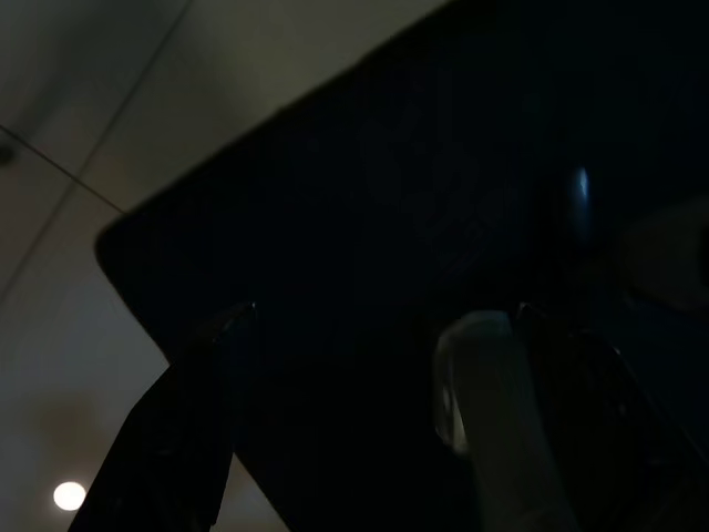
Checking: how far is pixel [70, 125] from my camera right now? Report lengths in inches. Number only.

34.1

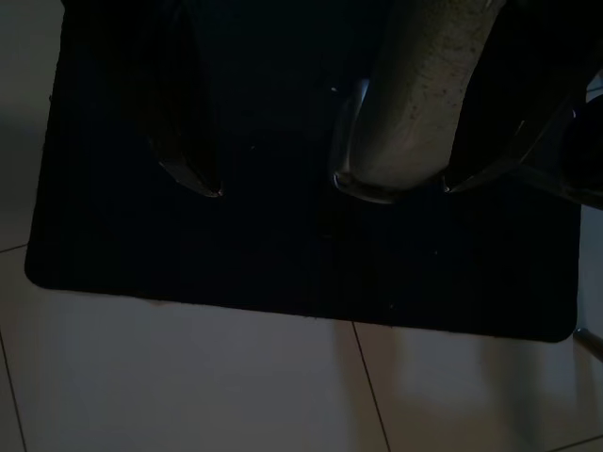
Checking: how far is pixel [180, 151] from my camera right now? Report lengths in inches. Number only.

3.2

